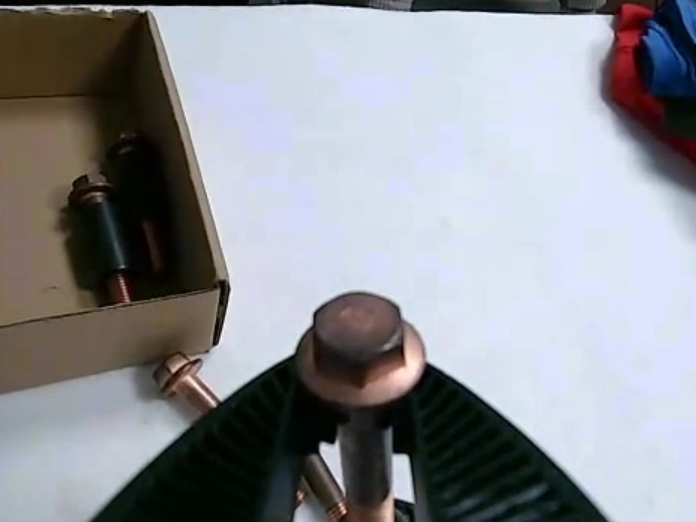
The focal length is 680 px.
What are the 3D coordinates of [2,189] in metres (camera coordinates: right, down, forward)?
(-0.153, -0.032, 0.311)

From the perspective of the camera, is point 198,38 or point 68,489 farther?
point 198,38

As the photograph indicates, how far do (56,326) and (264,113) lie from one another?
18.5 centimetres

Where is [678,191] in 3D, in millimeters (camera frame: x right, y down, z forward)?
(215, -45, 428)

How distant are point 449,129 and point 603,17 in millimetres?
218

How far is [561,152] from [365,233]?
0.157 metres

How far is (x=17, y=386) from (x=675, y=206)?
14.74 inches

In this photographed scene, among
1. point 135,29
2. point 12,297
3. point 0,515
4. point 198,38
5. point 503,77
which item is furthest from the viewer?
point 503,77

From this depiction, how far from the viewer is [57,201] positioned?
314 mm

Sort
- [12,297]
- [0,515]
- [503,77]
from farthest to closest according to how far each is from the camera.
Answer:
1. [503,77]
2. [12,297]
3. [0,515]

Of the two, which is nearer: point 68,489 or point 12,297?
point 68,489

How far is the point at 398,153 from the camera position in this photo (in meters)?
0.386

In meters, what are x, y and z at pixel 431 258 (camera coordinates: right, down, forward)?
(0.043, -0.001, 0.349)

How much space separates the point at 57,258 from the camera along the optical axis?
298 millimetres

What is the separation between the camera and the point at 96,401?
10.68 inches

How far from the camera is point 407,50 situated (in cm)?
43.8

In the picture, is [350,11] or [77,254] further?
[350,11]

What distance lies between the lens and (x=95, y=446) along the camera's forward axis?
26.2cm

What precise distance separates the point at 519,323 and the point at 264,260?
132mm

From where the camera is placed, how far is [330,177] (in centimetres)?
36.4

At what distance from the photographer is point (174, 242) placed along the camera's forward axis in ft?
0.998

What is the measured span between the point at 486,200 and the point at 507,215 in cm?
1.5

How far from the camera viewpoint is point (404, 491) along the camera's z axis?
0.264m
